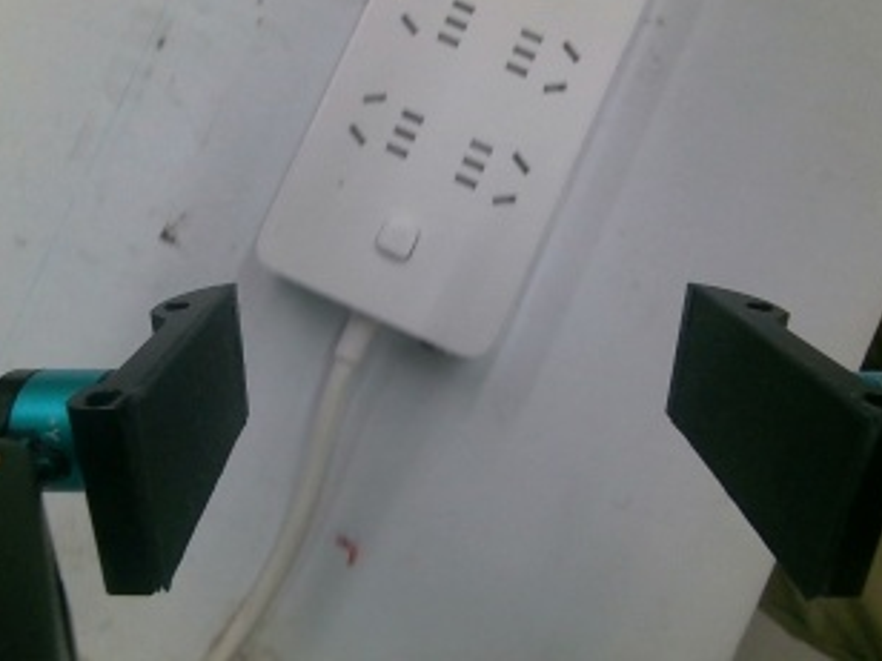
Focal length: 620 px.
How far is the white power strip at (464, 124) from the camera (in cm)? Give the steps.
True size ≈ 8.5 cm
Edge pixels: (338, 69), (572, 172)
Size in the image = √((572 − 338)² + (172 − 69)²) = 256 px
Distance from the camera = focal length × true size ÷ size in the image = 620 × 8.5 ÷ 256 = 20.6 cm
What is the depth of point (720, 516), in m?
0.225
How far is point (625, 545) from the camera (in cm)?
22.5
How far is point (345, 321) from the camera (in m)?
0.231
